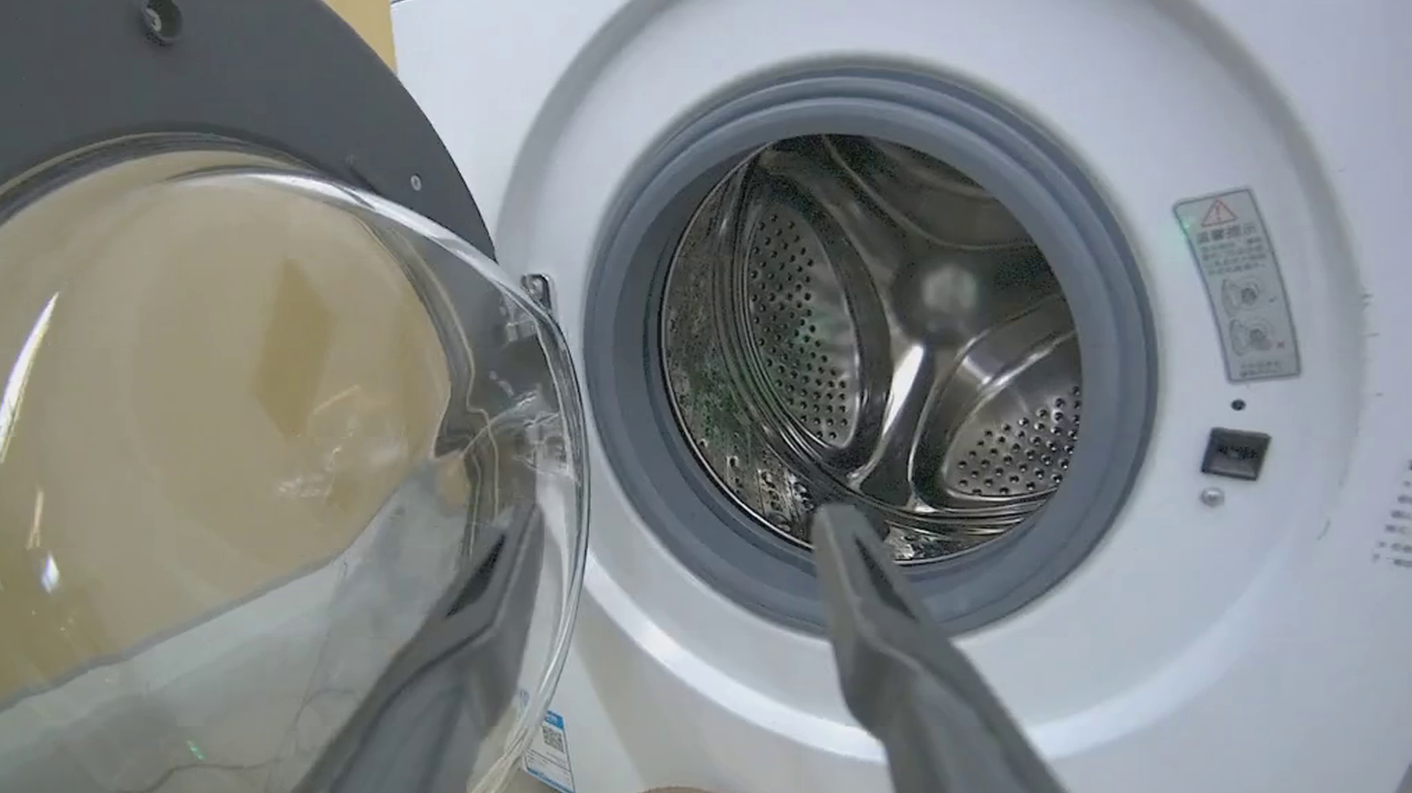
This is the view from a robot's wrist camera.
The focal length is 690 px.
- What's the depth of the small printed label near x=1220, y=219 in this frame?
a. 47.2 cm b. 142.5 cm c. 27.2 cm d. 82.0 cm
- c
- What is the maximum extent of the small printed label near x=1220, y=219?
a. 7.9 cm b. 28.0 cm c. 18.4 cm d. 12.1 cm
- a
